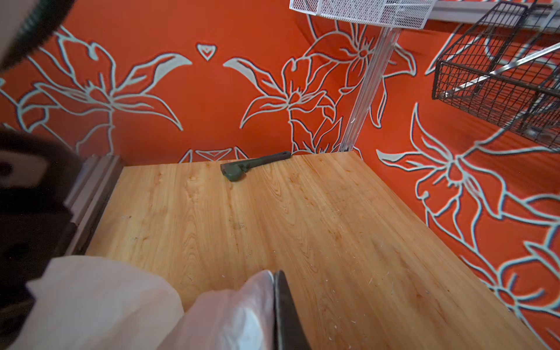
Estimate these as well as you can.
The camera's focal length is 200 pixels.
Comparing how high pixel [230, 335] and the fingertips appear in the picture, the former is lower.
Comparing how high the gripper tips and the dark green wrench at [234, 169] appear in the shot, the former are lower.
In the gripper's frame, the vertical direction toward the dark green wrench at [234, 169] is down.
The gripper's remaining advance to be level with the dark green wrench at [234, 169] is 16in.
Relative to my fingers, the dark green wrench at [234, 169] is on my left.
